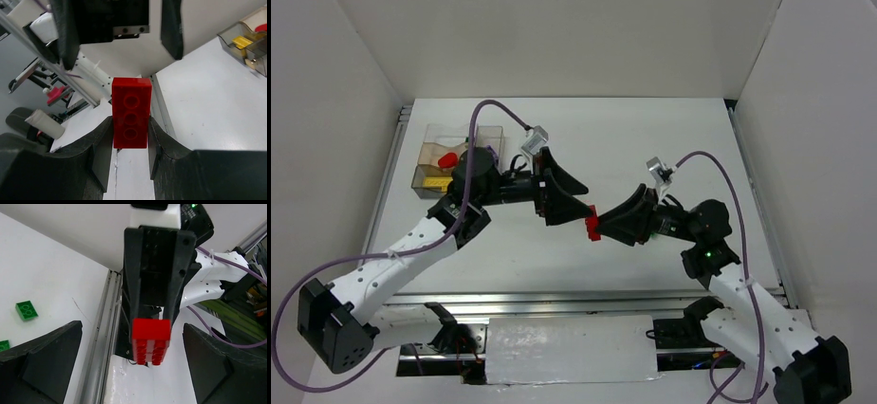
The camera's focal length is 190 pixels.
- farther from camera (the spot at (36, 399) vs the red lego brick at (150, 341)): red lego brick at (150, 341)
- depth reading for the spot at (238, 309) (centimeters): 359.3
- spatial distance the red lego brick at (150, 341) to the spot at (10, 243) (centimeters): 58.8
- range to the spot at (122, 334) (centimeters): 56.5
